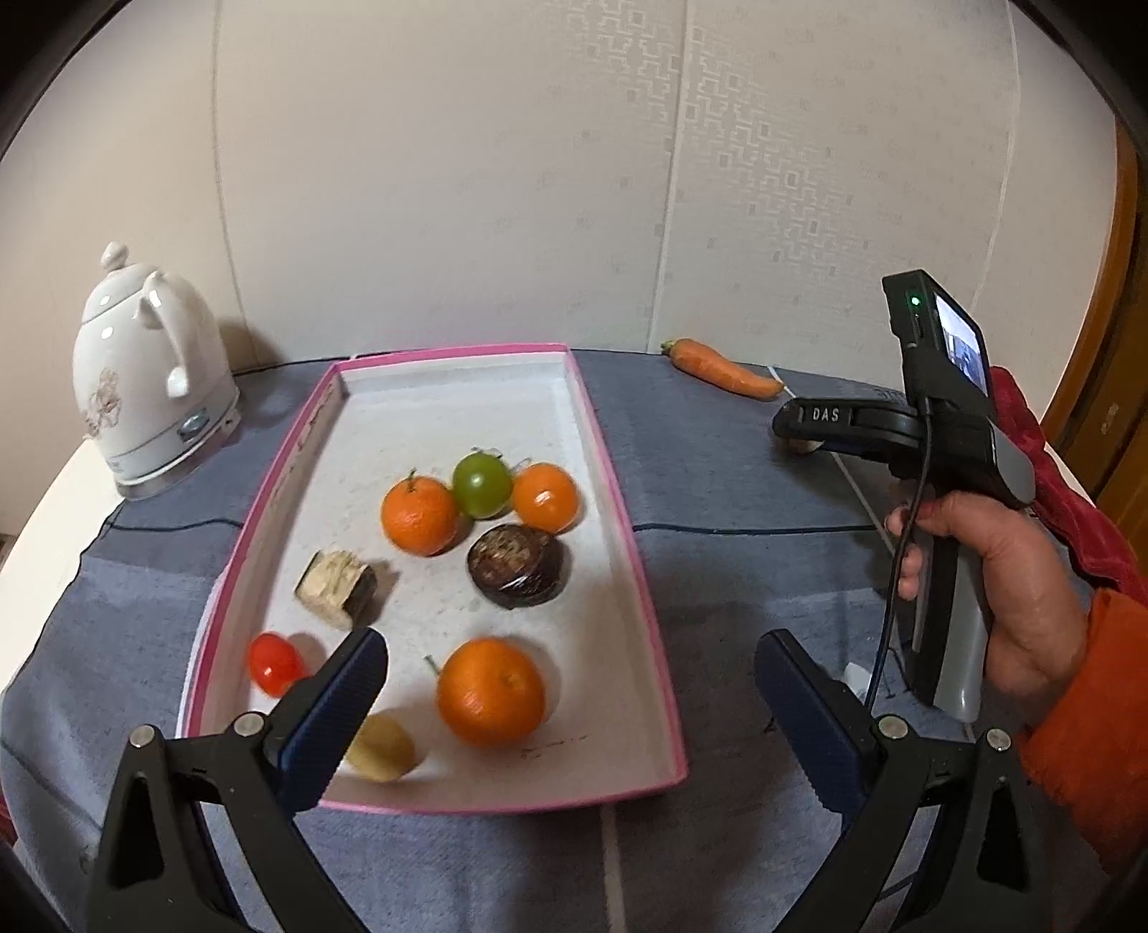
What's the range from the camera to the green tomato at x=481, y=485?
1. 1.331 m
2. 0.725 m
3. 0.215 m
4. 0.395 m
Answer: 3. 0.215 m
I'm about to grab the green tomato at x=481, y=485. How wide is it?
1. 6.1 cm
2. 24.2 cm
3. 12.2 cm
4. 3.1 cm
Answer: 4. 3.1 cm
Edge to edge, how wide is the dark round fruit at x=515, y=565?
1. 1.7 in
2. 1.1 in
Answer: 1. 1.7 in
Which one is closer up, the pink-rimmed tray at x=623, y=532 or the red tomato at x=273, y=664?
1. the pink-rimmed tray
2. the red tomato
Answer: 2. the red tomato
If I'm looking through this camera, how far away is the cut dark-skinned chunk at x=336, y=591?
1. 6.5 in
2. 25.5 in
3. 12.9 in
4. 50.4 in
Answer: 1. 6.5 in
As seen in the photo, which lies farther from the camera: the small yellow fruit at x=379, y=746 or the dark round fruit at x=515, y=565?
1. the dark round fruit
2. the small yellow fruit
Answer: 1. the dark round fruit
